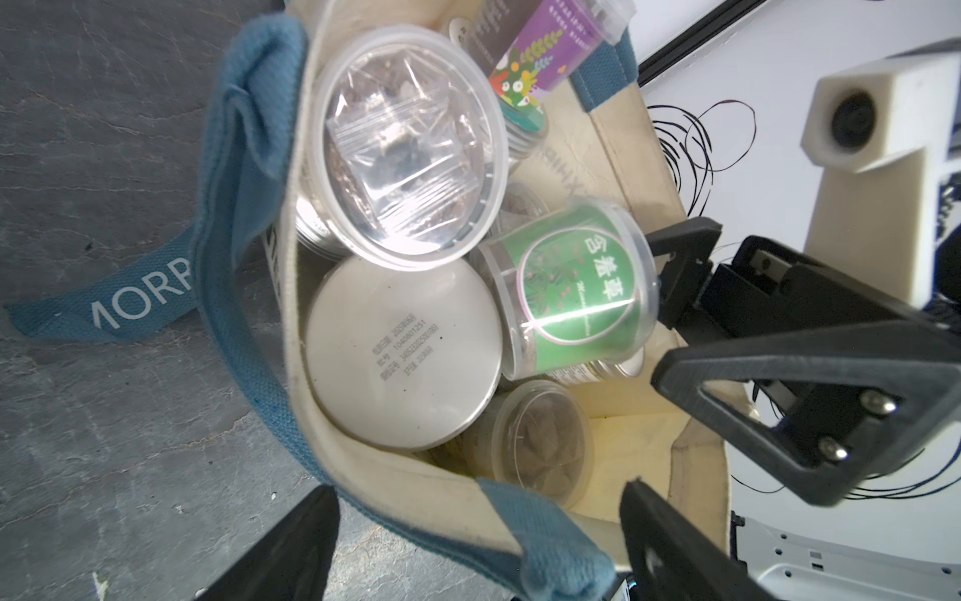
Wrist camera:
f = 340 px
[INFO] depth reading for the green-labelled jar at (571,292) (inches): 6.0
[INFO] alignment offset from the gripper's centerline to the green-labelled jar at (571,292) (inches; count left and down as positive): [-1.7, -0.9]
